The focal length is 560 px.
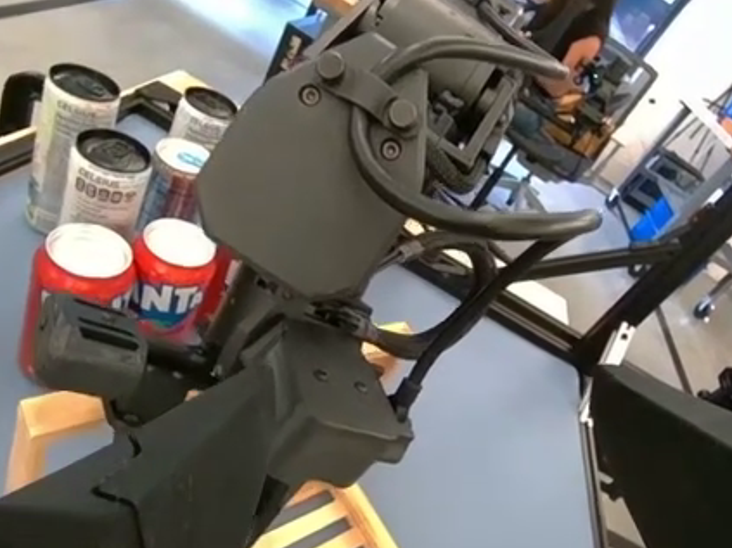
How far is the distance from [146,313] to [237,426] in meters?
0.394

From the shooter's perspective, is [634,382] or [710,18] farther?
[710,18]

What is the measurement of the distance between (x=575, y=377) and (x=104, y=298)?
2.171 feet

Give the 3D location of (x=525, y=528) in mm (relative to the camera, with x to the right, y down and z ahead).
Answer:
(162, 258, 553)

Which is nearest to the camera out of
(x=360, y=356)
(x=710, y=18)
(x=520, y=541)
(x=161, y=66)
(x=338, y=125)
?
(x=338, y=125)

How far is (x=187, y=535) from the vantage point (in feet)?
0.228

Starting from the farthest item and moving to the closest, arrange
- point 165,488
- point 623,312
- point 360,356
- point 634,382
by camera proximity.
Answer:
point 623,312 → point 360,356 → point 634,382 → point 165,488

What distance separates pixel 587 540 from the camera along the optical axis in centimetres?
57.9

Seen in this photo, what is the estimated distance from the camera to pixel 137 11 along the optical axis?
3.087 m

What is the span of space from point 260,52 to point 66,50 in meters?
1.293

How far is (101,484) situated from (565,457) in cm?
69.3

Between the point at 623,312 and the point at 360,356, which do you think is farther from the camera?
the point at 623,312

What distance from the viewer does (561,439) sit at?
0.689m

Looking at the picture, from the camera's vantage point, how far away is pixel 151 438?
0.074 metres

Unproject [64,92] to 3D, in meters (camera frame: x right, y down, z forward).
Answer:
(-0.250, -0.150, 0.473)

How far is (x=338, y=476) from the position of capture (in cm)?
20.6

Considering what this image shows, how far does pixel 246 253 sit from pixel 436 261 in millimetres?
676

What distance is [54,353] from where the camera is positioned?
0.658 ft

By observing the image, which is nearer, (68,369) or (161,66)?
(68,369)

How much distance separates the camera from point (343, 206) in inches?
6.64

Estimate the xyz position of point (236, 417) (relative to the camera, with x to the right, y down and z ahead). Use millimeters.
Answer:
(-19, 22, 84)

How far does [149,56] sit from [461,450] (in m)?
2.739

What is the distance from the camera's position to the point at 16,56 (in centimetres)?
222.0
